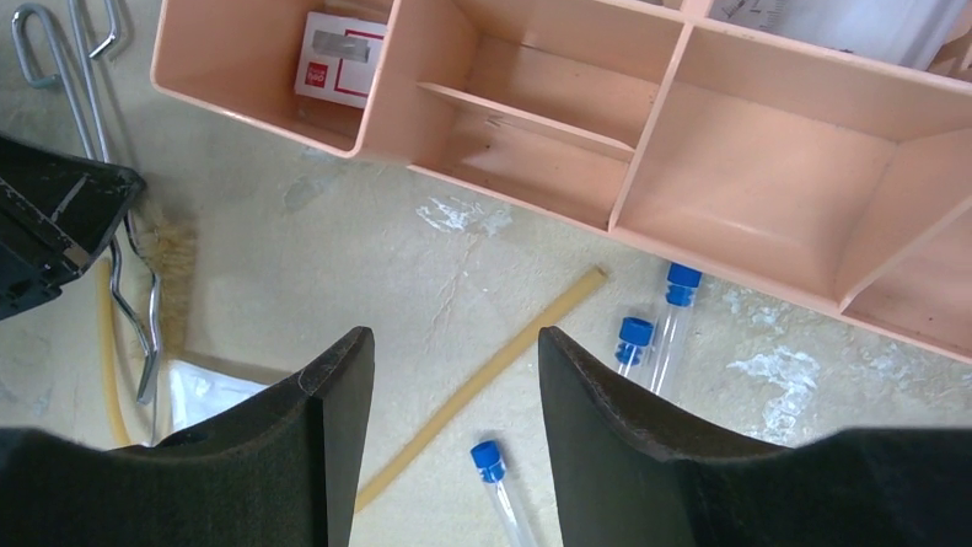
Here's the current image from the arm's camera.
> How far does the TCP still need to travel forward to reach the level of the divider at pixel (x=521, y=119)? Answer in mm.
76 mm
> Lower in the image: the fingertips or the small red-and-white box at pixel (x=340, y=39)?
the fingertips
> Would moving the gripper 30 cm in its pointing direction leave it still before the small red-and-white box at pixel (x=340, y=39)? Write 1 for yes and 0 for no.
0
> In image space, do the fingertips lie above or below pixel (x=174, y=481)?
above
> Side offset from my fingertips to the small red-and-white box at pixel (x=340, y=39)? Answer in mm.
51 mm left
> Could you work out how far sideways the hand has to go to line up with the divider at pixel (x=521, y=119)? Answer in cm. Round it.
2 cm right
